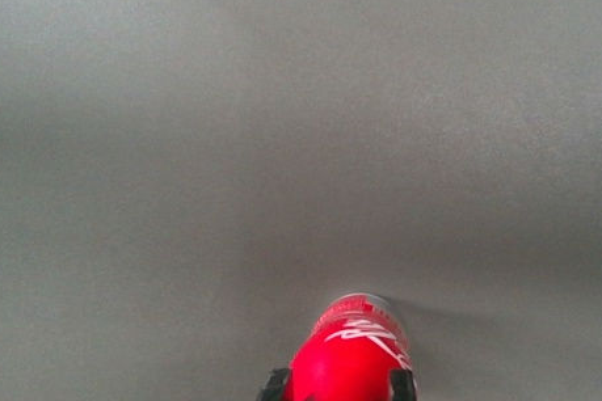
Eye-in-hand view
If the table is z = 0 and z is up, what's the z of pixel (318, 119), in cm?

0.0

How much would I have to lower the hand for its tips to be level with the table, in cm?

14.0

